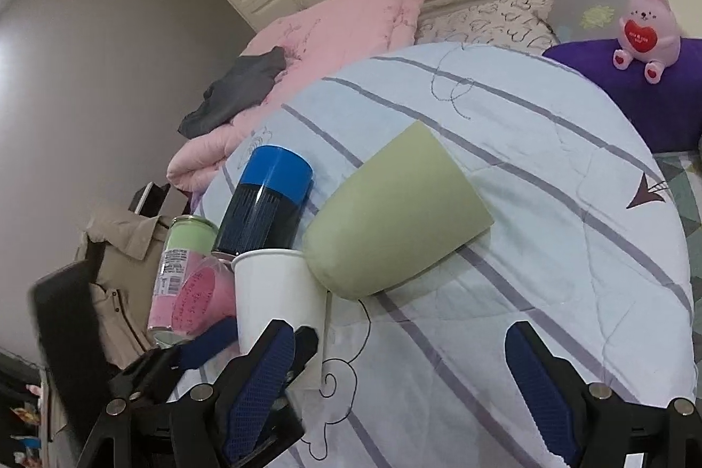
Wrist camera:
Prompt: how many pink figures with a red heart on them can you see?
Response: One

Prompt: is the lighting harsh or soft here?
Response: Soft and fairly dim

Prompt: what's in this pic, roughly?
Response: A gripper's view of a pale green cup-shaped object, a white cup, a can and a blue-topped container on a striped light-coloured cloth.

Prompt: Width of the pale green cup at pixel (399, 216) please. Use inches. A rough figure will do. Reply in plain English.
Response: The pale green cup at pixel (399, 216): about 3 inches.

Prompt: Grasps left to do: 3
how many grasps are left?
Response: There are 3 grasps left.

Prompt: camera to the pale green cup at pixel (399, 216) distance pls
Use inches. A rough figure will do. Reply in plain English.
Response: That's 7 inches.

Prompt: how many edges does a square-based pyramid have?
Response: Eight edges

